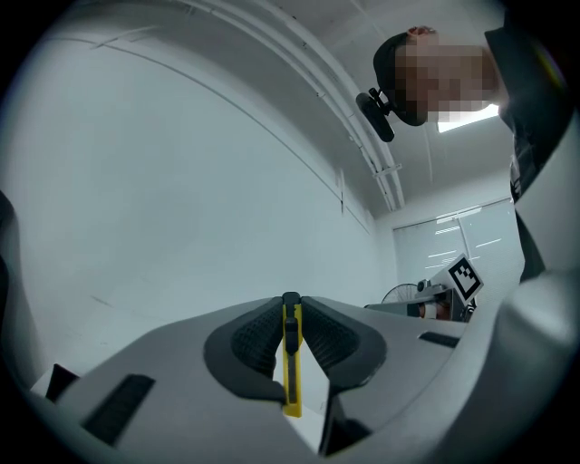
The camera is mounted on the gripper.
Q: camera to the point at <193, 206> distance pls
A: 0.82 m
B: 0.42 m
A: B
Q: distance from camera to the point at <375, 254>?
A: 4.37 m
B: 2.83 m
C: 1.83 m
D: 1.19 m
A: C
Q: Is the point at <365, 209> less than 3 m from the camera?
A: No
B: Yes
A: B
Q: How much distance lies between the point at <375, 254> and the point at <193, 206>, point to point?
A: 0.70 m
B: 0.39 m
C: 2.19 m
D: 1.24 m
A: C
Q: Give me the range from the camera to the point at <398, 243>.
A: 1.78 m
B: 3.68 m
A: A
